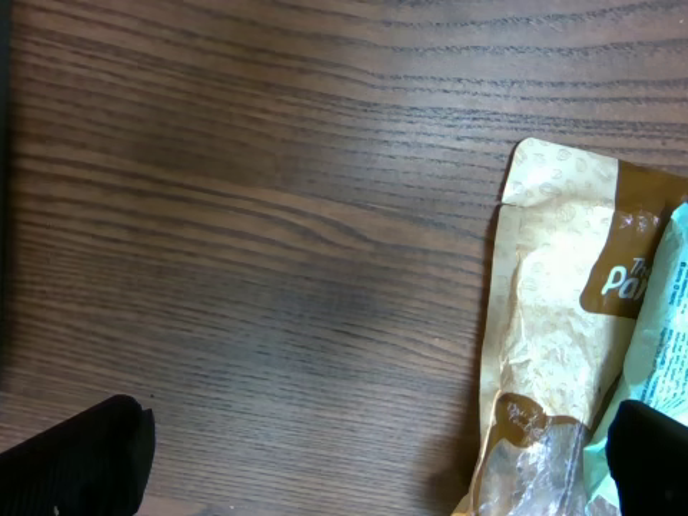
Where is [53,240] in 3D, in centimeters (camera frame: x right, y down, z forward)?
(-11.8, -0.7, 19.5)

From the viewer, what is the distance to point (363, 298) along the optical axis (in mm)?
201

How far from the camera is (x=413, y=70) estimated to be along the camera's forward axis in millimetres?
175

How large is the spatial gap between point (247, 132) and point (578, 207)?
13.4 centimetres

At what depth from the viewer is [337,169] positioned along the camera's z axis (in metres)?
0.186

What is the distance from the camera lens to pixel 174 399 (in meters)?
0.216

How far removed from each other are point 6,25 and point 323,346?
0.169 metres

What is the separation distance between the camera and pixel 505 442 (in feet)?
0.626

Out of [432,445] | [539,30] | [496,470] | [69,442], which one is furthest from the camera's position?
[432,445]

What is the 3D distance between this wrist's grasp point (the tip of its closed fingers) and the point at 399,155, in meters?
0.117

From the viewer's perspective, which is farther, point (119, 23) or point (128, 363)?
point (128, 363)

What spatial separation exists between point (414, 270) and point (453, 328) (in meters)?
0.033

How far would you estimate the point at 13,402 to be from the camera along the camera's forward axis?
0.712ft

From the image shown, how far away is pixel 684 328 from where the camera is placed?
168 millimetres

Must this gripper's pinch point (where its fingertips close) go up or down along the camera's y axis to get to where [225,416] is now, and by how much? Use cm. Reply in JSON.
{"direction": "down", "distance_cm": 4.0}

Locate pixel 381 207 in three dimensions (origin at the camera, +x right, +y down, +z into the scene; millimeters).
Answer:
(16, -21, 190)

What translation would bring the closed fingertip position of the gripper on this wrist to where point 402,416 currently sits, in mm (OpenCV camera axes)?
(23, 41, 124)

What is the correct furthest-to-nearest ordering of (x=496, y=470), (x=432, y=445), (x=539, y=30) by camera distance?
(x=432, y=445)
(x=496, y=470)
(x=539, y=30)

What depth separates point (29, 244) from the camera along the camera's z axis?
0.195 m

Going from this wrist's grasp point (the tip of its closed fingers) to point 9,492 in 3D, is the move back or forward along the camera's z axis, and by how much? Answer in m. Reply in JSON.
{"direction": "back", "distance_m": 0.031}

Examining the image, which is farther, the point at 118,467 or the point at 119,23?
the point at 119,23

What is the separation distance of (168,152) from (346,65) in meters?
0.076

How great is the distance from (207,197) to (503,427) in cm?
15.5

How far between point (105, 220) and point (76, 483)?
0.446ft

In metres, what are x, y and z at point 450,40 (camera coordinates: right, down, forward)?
(0.040, -0.081, 0.172)

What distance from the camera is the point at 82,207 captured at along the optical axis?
19.1 cm

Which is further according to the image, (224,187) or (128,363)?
(128,363)
